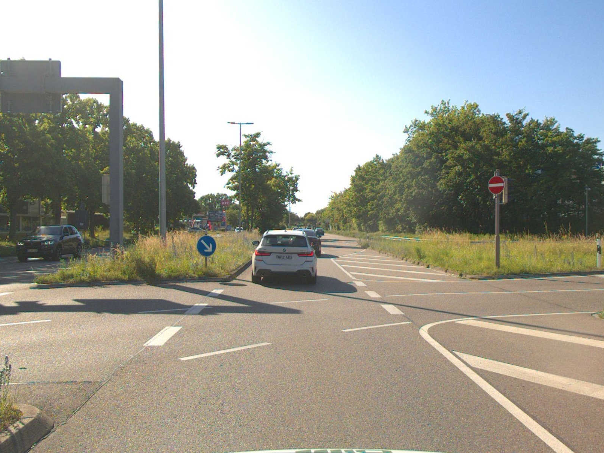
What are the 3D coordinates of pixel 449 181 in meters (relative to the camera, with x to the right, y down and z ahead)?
(15.04, -4.42, 62.10)

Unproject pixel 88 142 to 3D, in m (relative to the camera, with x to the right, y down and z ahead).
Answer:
(-21.72, -8.18, 62.30)

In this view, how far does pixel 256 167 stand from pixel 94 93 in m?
42.0

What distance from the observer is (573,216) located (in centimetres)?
6540

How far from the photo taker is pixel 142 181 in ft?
256

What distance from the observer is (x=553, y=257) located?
889 inches

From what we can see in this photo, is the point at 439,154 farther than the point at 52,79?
Yes

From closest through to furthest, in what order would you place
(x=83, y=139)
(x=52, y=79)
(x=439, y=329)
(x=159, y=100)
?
(x=439, y=329), (x=52, y=79), (x=159, y=100), (x=83, y=139)

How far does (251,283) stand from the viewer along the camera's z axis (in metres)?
16.7

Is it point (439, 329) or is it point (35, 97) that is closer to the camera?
point (439, 329)

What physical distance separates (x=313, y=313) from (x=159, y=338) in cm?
336

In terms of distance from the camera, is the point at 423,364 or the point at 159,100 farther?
the point at 159,100

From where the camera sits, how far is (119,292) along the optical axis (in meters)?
14.3

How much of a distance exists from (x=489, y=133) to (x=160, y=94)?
153 feet

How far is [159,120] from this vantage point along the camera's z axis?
22.6 metres

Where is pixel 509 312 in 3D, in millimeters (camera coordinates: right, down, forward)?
(3916, 1544, 11460)

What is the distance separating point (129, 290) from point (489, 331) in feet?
29.5

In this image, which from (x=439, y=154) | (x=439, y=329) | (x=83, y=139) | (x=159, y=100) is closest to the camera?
(x=439, y=329)

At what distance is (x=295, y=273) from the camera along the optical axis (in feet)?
51.8

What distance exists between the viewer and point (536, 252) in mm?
22406

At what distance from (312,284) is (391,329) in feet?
24.8

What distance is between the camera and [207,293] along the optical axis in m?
13.9

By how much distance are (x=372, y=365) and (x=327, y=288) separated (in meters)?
8.98
